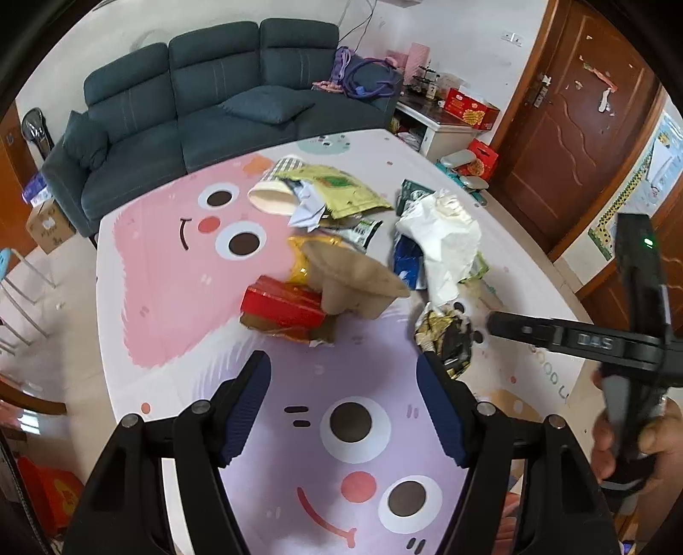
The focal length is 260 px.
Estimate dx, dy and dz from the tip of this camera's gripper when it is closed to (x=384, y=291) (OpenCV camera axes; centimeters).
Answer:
(3.8, -3.3, 9.5)

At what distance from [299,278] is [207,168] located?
0.31 meters

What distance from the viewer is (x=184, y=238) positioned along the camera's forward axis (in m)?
0.31

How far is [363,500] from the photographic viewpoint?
0.604 feet

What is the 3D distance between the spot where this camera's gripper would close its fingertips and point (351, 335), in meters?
0.14

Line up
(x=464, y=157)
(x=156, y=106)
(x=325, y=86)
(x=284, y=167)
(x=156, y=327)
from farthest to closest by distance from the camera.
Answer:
1. (x=464, y=157)
2. (x=325, y=86)
3. (x=156, y=106)
4. (x=284, y=167)
5. (x=156, y=327)

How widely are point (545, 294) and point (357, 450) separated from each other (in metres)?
0.38

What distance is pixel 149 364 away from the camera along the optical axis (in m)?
0.22

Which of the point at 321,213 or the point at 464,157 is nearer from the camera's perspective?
the point at 321,213

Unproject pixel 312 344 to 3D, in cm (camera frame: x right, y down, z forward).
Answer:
(-2.8, 5.5, 25.7)

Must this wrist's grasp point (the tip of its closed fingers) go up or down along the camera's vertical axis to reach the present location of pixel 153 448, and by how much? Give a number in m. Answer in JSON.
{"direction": "down", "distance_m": 0.019}

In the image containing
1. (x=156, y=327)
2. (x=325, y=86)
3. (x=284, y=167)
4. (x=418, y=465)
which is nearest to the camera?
(x=418, y=465)

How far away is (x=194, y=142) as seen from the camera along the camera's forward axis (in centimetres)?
94.6

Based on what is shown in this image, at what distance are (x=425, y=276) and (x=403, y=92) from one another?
1.97m

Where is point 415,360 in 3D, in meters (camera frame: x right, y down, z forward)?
(0.079, 0.076, 0.264)

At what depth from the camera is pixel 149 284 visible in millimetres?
267

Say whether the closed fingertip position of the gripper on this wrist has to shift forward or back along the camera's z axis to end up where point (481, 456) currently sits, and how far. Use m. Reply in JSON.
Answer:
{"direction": "back", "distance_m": 0.076}

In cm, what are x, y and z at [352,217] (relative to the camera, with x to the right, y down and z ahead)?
(1.5, -8.8, 31.7)

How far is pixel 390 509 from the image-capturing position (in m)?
0.18

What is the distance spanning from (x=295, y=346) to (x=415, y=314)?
0.14 metres

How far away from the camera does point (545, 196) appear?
144.4 centimetres

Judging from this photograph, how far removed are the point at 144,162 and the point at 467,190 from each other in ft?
6.00

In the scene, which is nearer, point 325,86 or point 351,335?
point 351,335

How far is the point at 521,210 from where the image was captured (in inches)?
66.03

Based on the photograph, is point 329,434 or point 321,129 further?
point 321,129

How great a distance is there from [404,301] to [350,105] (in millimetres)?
1440

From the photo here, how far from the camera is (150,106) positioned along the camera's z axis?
0.94 m
